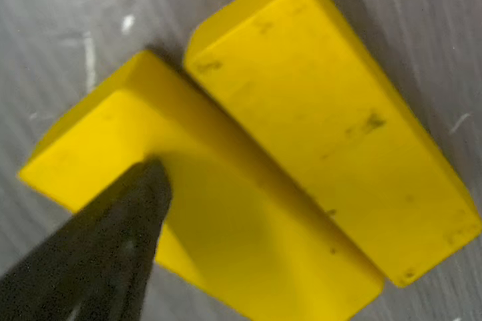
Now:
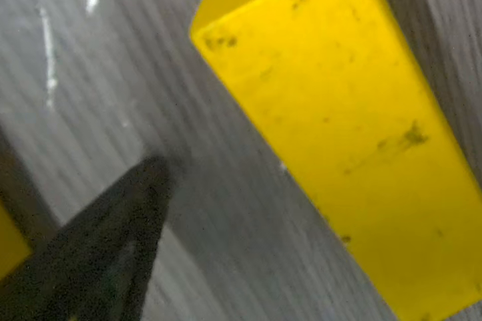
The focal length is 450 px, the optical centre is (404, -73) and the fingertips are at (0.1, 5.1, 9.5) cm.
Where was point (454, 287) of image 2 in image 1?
[429, 243]
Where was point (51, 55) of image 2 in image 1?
[92, 69]
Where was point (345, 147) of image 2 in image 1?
[319, 136]
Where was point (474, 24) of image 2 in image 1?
[436, 33]
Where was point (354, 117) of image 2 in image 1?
[323, 112]
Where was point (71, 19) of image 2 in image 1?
[110, 39]
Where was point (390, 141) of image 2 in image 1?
[356, 128]
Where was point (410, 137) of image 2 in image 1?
[370, 122]
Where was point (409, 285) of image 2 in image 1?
[390, 246]
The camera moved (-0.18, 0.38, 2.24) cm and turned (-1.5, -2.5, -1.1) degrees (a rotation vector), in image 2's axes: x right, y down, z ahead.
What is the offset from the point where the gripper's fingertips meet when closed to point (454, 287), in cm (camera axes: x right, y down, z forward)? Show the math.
In image 1: (429, 243)
Lens distortion: small
Without the rotation = (429, 243) rotated by (1.5, 2.5, 1.1) degrees = (442, 227)
Parallax in y = 227 − 287 = -60 px
Pixels from centre = 227 − (-73) = 300 px
Depth = (focal length × move down − pixels from centre × move ahead) ÷ parallax = (450 × 0.38 − 300 × 2.24) ÷ (-60) = (171 − 672) ÷ (-60) = -501 ÷ (-60) = 8.3 cm
Right of the camera ≈ 0.9 cm
Down from the camera ≈ 6.3 cm
Offset = (right, down, depth) − fingertips = (0.9, 6.3, 8.3) − (0.1, 5.1, 9.5) = (0.8, 1.2, -1.2) cm
Between the fingers? yes
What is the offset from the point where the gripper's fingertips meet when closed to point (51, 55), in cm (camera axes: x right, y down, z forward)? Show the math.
In image 1: (92, 69)
Lens distortion: small
Without the rotation = (92, 69) rotated by (1.5, 2.5, 1.1) degrees = (120, 47)
Parallax in x = 120 − 51 = 69 px
Pixels from centre = 120 − 404 = -284 px
Depth = (focal length × move right − pixels from centre × move ahead) ÷ parallax = (450 × (-0.18) − (-284) × 2.24) ÷ 69 = (-81 − (-636.16)) ÷ 69 = 555.16 ÷ 69 = 8.0 cm
Right of the camera ≈ -6.3 cm
Down from the camera ≈ 2.1 cm
Offset = (right, down, depth) − fingertips = (-6.3, 2.1, 8.0) − (0.1, 5.1, 9.5) = (-6.4, -3.0, -1.5) cm
Between the fingers? no
